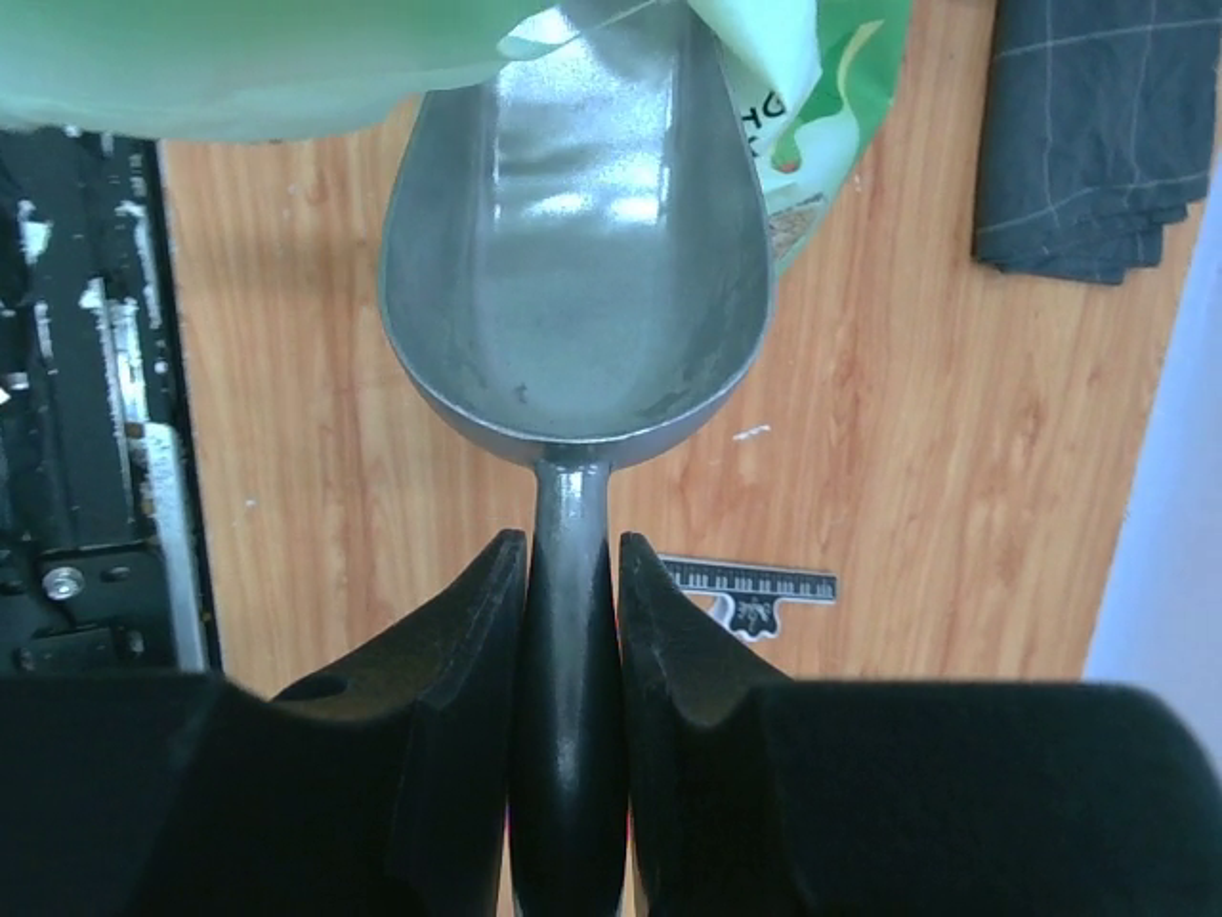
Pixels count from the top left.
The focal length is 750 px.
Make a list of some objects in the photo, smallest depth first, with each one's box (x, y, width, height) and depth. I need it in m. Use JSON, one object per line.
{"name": "dark gray folded cloth", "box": [974, 0, 248, 283], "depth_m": 0.460}
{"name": "metal ruler", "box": [661, 554, 179, 88], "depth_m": 0.463}

